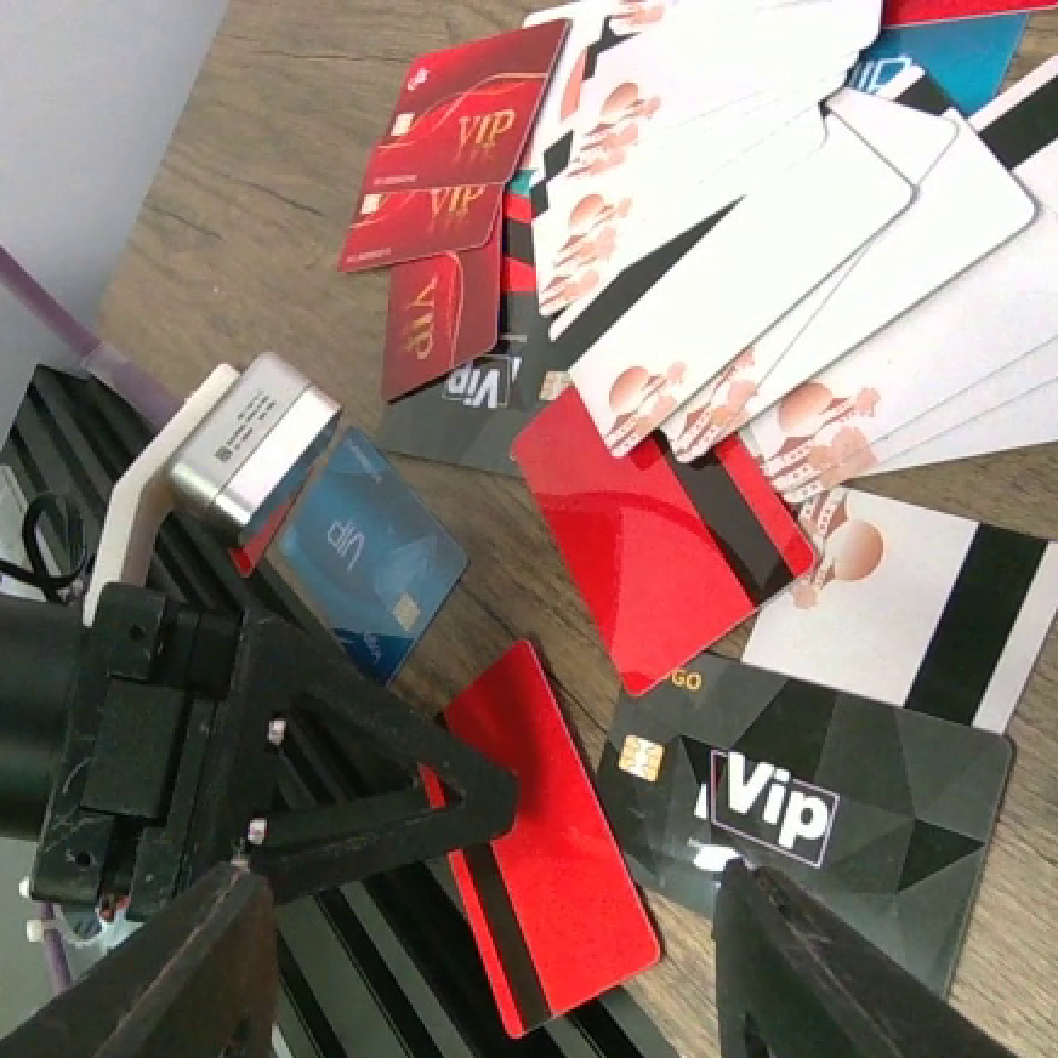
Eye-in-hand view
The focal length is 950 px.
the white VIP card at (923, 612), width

4.5 centimetres

